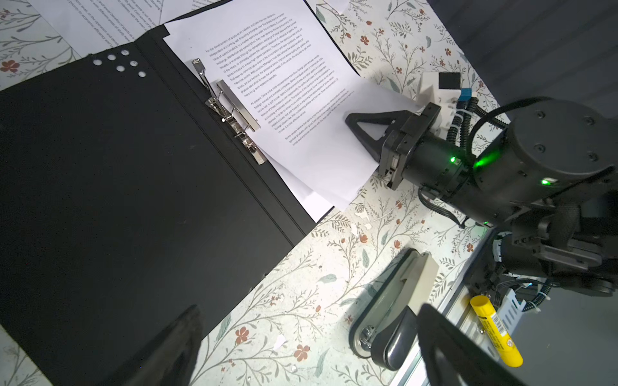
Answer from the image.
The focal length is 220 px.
### Looking through the back of a transparency of this image, is the metal clip located at <230, 110> on the right or left of the open folder located at <134, 167>? Answer in JSON.
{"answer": "left"}

### To reach the metal clip located at <230, 110> starting at the open folder located at <134, 167>, which would be the wrong way to move in the image, left or right? Answer in JSON.
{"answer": "left"}

